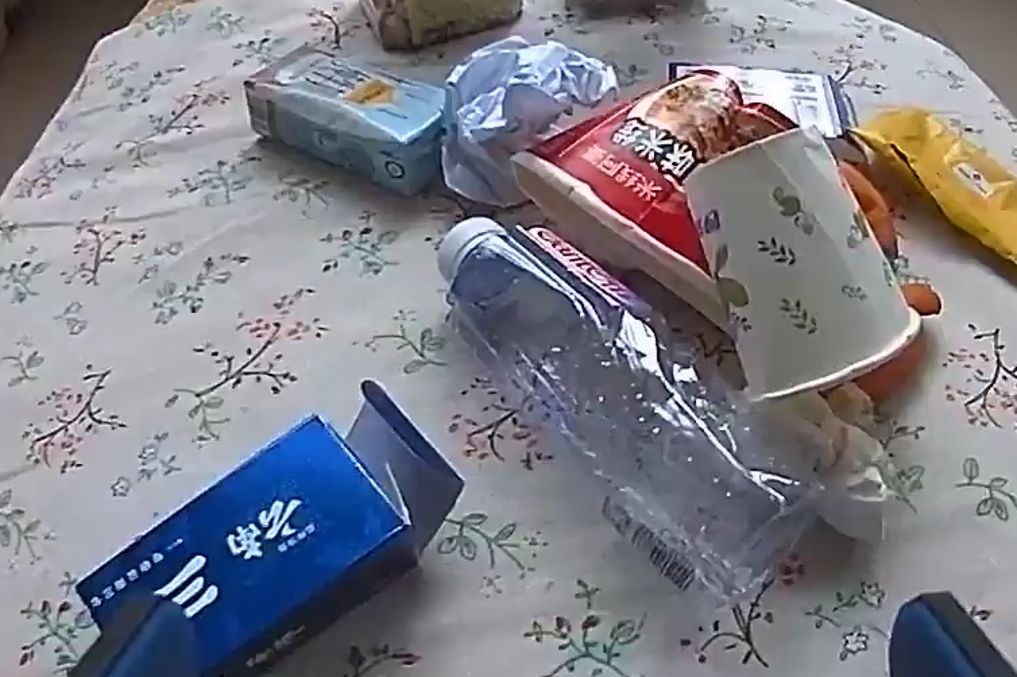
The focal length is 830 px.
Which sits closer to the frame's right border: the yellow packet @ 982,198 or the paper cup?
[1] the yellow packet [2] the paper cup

1

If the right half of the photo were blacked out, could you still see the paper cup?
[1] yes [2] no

2

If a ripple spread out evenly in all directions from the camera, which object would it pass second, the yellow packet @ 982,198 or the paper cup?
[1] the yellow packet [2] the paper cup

1

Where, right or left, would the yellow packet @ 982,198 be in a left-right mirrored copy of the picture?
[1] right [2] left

2

